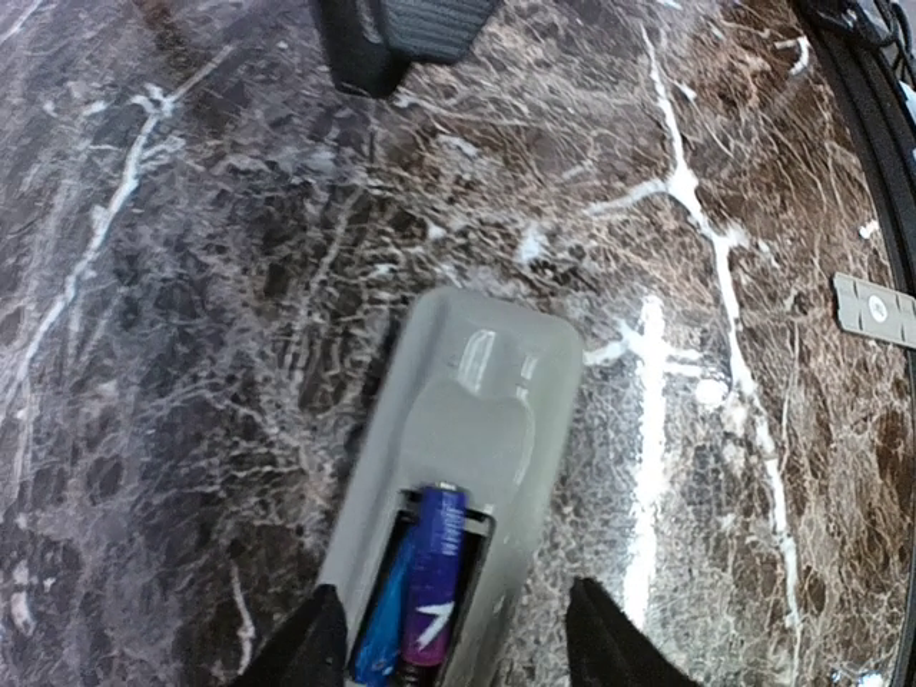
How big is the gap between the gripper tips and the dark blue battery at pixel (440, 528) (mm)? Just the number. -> 18
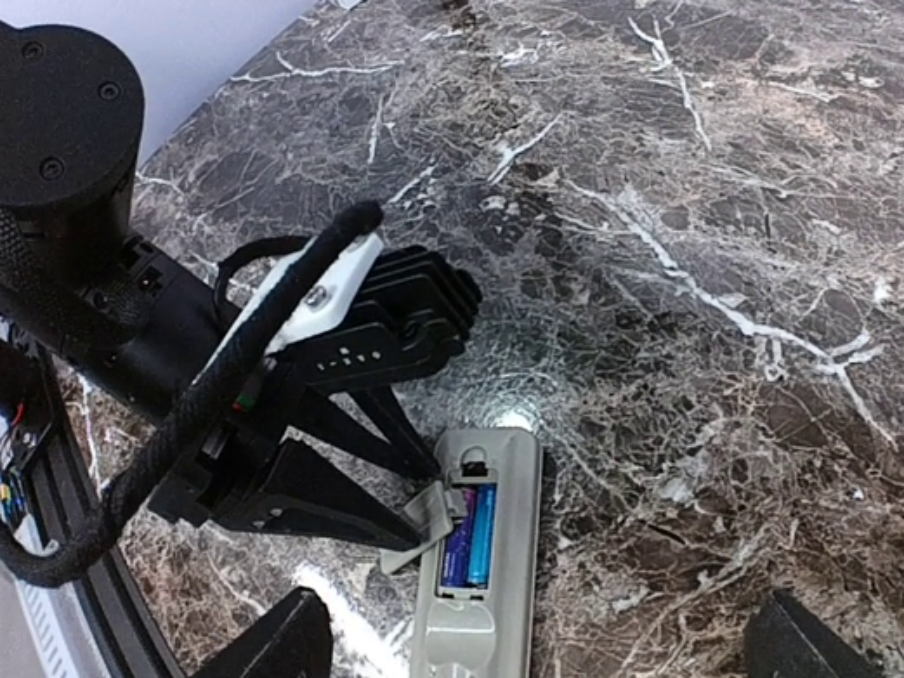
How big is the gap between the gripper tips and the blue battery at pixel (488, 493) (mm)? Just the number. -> 149
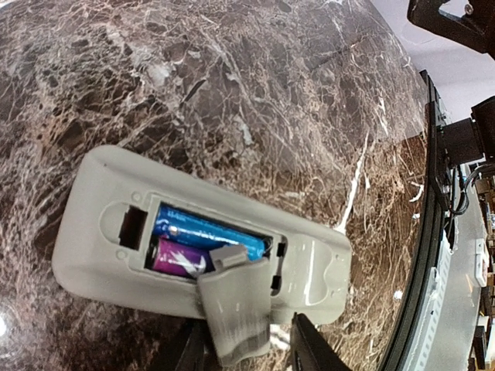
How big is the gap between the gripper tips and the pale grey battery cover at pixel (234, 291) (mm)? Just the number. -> 23
